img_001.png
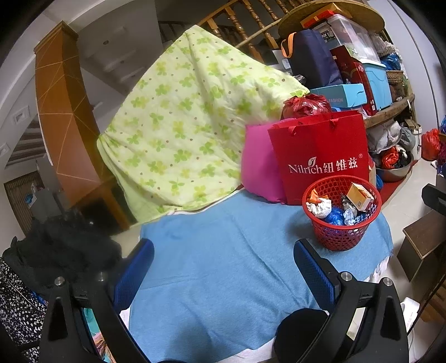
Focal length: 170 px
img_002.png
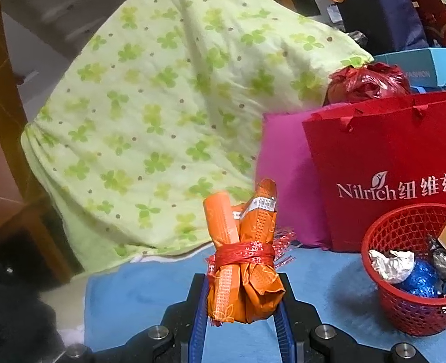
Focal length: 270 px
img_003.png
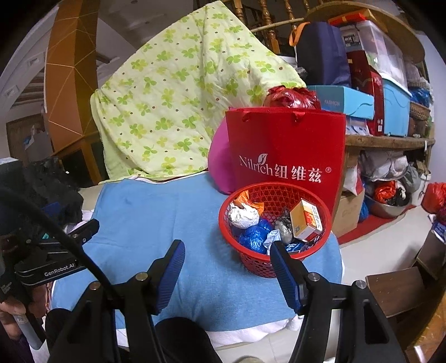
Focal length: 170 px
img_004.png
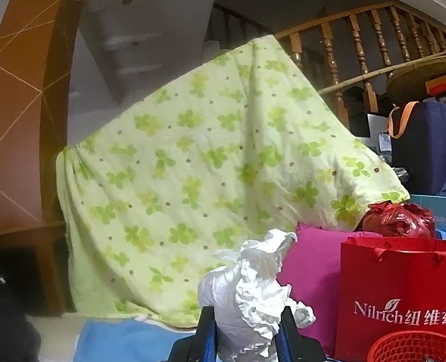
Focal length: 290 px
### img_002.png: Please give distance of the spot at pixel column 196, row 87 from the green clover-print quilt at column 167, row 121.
approximately 196 mm

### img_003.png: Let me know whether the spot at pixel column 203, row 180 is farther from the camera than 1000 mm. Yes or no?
no

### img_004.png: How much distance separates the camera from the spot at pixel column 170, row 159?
approximately 1294 mm

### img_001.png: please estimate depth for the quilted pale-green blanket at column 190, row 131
approximately 1165 mm

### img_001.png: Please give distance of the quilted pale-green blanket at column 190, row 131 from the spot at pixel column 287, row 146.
approximately 829 mm

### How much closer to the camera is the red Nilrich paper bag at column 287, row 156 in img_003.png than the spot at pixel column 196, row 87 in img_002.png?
768 mm

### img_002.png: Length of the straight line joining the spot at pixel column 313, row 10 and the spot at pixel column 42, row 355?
approximately 1984 mm

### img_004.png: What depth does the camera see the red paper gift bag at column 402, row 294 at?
approximately 473 mm

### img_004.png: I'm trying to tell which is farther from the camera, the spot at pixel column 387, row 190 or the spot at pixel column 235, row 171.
the spot at pixel column 235, row 171

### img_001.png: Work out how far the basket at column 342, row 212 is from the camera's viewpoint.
approximately 386 mm

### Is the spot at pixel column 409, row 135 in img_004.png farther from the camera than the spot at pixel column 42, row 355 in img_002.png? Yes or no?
yes

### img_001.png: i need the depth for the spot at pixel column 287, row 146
approximately 527 mm

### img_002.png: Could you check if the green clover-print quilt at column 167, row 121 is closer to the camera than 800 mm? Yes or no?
no

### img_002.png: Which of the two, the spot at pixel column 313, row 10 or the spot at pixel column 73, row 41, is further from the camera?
the spot at pixel column 73, row 41

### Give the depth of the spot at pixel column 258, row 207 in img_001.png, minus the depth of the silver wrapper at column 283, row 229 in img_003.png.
448 mm

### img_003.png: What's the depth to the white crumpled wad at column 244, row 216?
approximately 337 mm

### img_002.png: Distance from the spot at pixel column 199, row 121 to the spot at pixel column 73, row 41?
approximately 3434 mm

